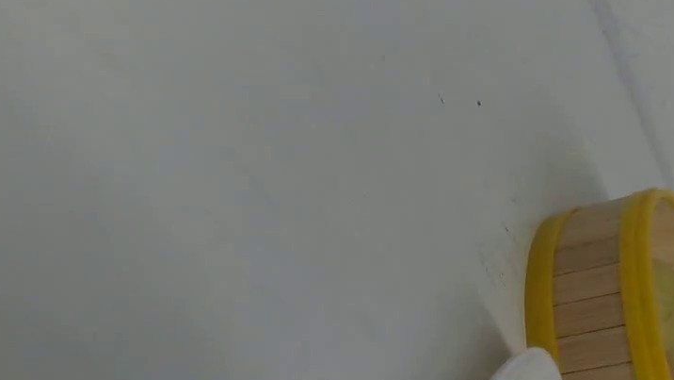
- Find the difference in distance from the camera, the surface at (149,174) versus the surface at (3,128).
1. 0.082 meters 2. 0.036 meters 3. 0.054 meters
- 2
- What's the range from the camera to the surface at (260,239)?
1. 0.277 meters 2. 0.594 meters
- 1
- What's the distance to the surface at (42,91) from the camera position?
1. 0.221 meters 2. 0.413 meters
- 1
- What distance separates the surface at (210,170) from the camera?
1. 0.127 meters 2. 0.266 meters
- 2
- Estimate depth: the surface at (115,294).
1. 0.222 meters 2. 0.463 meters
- 1
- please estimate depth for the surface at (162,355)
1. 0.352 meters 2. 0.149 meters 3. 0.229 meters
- 3
